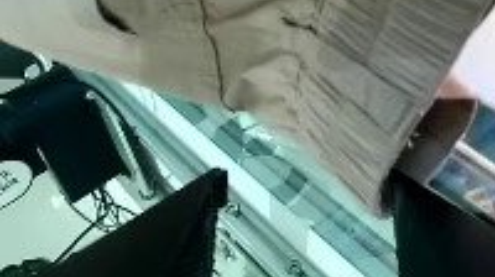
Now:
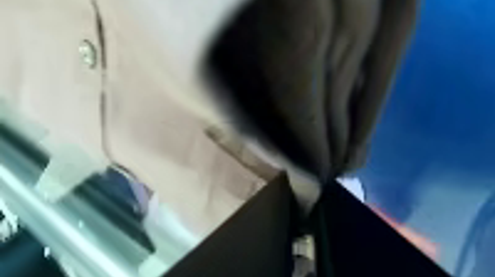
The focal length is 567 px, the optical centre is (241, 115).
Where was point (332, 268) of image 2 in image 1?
on the gripper
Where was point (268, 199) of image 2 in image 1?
on the gripper
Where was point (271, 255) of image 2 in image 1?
on the gripper
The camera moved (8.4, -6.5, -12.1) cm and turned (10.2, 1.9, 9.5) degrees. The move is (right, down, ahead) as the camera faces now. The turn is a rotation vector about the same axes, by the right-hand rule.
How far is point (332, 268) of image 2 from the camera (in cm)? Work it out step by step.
Same point in image 1: it moves with the camera, so can't triangulate
Depth ≈ 11.1 cm
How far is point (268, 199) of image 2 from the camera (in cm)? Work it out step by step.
Same point in image 1: it moves with the camera, so can't triangulate
Depth ≈ 13.5 cm
